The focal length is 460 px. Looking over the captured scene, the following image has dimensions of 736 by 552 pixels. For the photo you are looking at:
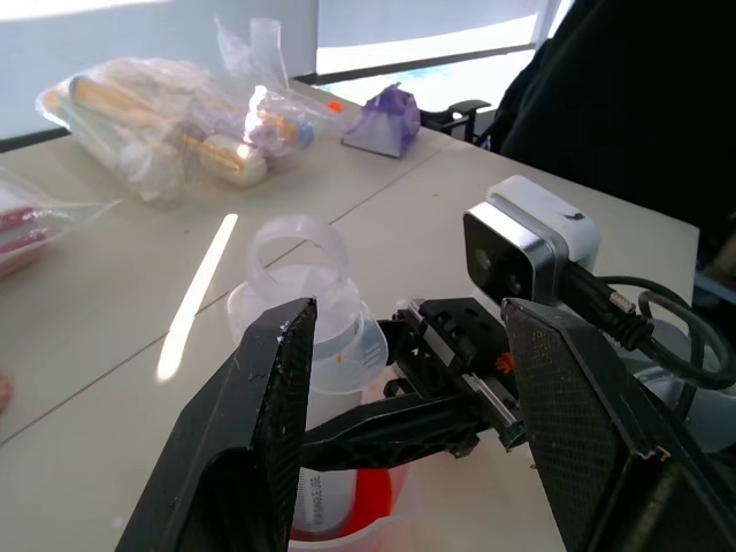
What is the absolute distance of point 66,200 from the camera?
511 millimetres

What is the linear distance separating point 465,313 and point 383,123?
20.74 inches

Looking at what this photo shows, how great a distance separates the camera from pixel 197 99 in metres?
0.569

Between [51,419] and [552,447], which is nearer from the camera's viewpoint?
[552,447]

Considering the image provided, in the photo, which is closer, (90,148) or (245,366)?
(245,366)

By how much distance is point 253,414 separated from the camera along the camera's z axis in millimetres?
65

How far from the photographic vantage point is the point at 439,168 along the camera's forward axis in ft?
2.280

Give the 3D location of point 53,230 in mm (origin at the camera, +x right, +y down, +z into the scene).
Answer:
(-290, -44, 412)

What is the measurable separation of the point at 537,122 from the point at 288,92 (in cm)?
43.1

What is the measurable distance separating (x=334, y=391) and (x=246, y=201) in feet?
1.434

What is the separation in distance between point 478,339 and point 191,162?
0.460m

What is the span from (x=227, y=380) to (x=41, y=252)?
48.2cm

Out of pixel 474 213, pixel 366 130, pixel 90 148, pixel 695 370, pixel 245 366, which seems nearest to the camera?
pixel 245 366

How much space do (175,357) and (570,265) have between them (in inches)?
12.48

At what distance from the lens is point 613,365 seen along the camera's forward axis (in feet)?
0.232

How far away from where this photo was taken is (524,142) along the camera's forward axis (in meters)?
0.816

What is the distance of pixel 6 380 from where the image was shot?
13.14 inches

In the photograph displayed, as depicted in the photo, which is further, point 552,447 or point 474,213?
point 474,213

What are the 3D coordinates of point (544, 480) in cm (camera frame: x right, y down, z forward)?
(3.1, 3.6, 8.0)

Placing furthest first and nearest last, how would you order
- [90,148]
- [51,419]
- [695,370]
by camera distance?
[90,148], [51,419], [695,370]

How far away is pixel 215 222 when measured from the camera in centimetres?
51.8

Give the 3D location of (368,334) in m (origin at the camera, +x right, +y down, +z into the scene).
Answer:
(0.000, 0.020, 0.166)

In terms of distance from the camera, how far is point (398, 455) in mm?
165
